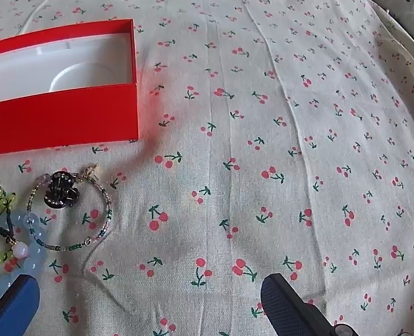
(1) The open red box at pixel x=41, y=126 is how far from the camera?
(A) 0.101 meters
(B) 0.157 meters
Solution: B
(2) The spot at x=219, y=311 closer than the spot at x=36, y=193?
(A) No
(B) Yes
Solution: B
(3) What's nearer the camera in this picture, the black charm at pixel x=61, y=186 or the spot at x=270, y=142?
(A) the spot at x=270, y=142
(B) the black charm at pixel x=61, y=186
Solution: B
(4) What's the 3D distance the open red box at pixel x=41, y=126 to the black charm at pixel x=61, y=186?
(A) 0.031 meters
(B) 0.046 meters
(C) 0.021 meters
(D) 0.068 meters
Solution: B
